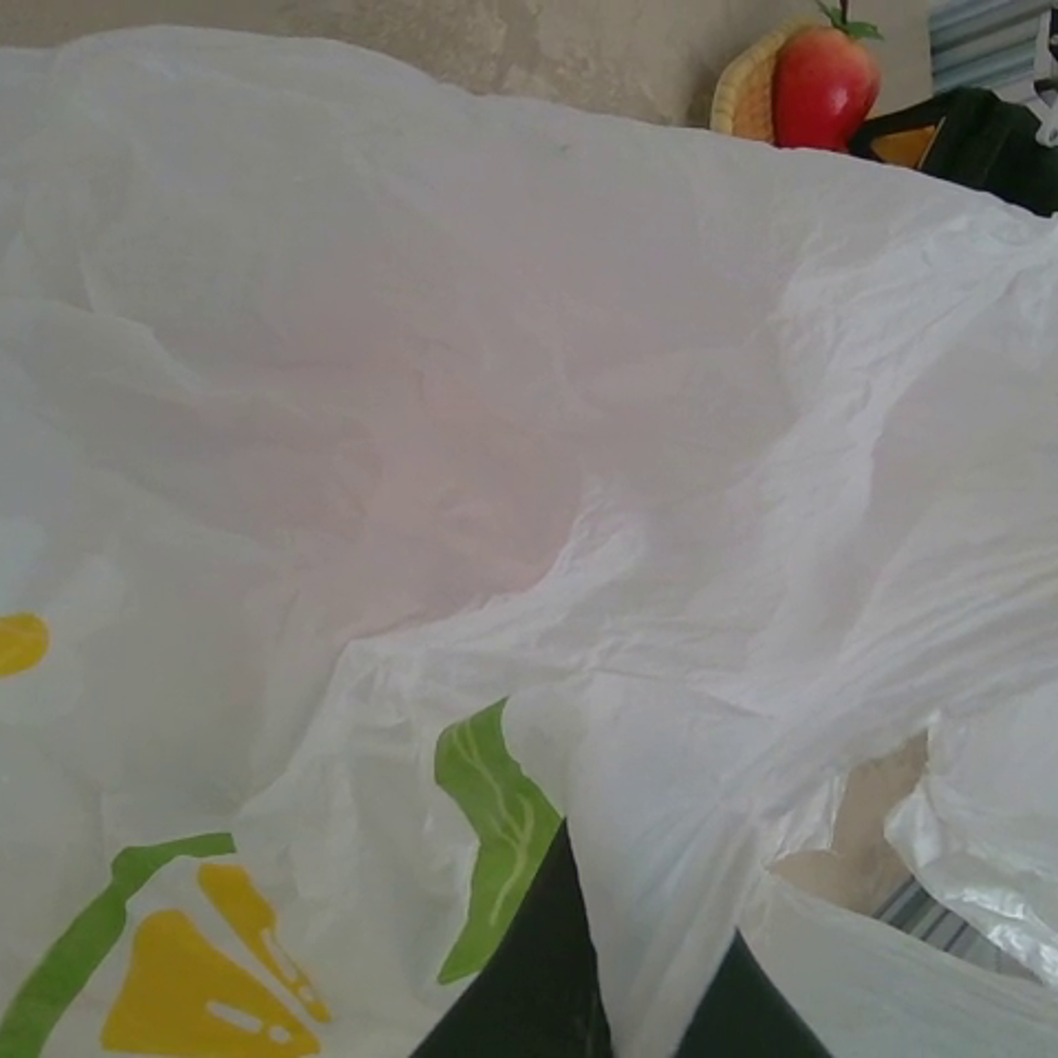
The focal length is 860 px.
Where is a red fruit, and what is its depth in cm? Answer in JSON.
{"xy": [827, 76], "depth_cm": 46.1}
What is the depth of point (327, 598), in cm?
21.6
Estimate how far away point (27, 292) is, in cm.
18.9
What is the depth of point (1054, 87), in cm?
44.1
